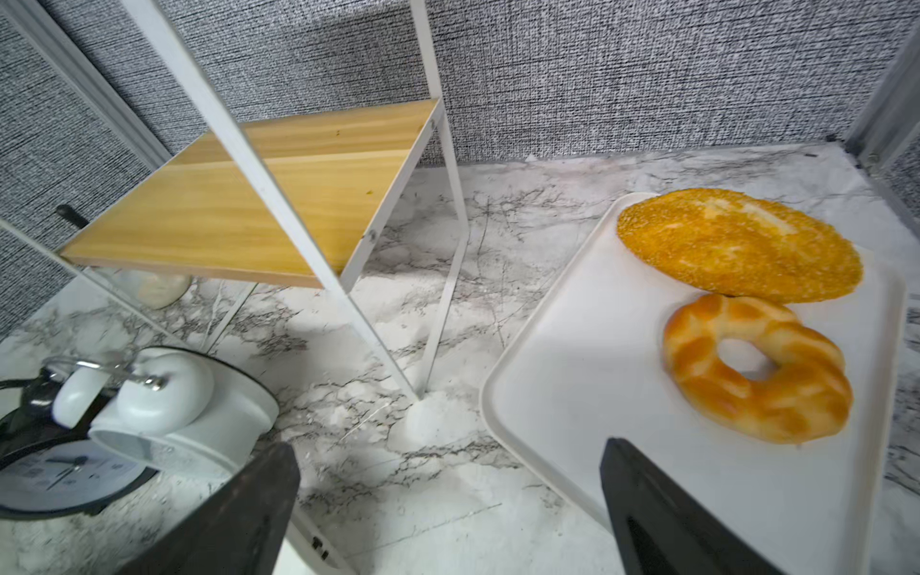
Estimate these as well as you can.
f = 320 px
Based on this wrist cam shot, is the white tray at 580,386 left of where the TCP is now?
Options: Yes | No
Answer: No
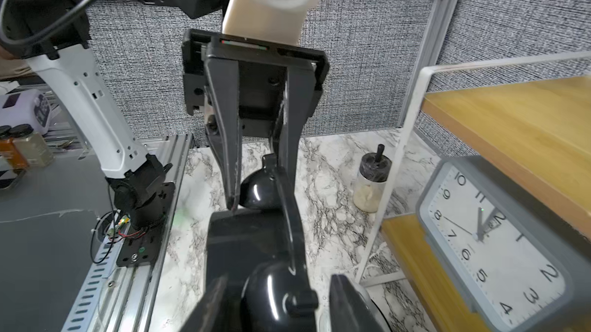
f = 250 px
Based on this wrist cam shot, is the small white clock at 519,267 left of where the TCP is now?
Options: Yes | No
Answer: No
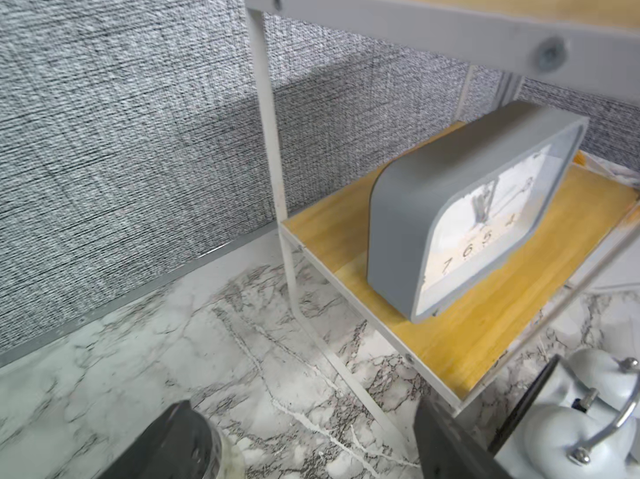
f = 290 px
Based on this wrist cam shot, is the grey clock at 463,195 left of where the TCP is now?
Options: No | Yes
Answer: No
